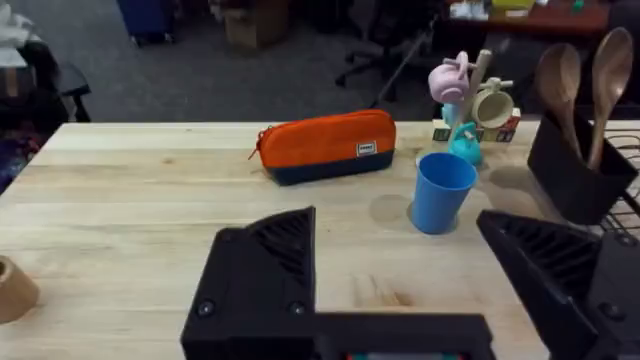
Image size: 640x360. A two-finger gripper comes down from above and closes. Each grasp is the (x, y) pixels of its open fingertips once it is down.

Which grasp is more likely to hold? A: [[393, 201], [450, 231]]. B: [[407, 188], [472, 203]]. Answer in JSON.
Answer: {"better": "B", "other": "misses"}

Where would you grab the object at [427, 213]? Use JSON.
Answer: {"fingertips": [[404, 189], [471, 210]]}

